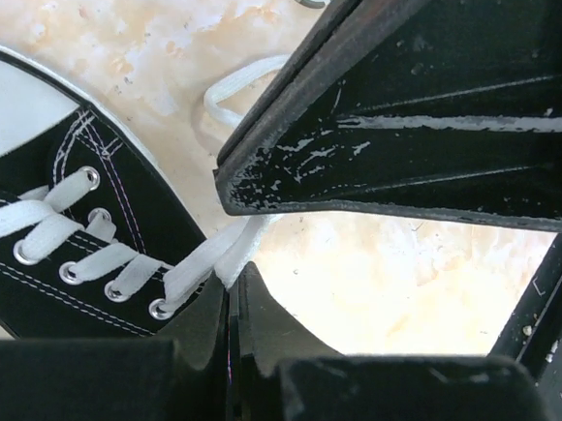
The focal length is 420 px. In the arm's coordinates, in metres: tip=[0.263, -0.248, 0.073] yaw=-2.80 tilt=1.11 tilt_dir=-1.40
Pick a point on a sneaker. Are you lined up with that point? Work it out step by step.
Sneaker: pixel (37, 207)
Going straight down, the gripper lands at: (196, 281)
Error right in the picture ~ -0.069 m
Error up in the picture ~ 0.021 m
Picture right, in the arm's axes = (cos(yaw), sin(yaw)) = (cos(-2.80), sin(-2.80)) = (-0.942, -0.335)
Picture up, in the arm's axes = (-sin(yaw), cos(yaw)) = (0.335, -0.942)
Move = error right * picture right + error up * picture up = -0.069 * (-0.942, -0.335) + 0.021 * (0.335, -0.942) = (0.072, 0.003) m
Goal = tip + move = (0.263, -0.248) + (0.072, 0.003) = (0.335, -0.245) m
Length of the move = sqrt(0.072**2 + 0.003**2) = 0.072 m
Lined up (within 0.02 m)? 0.072 >= 0.02, so no
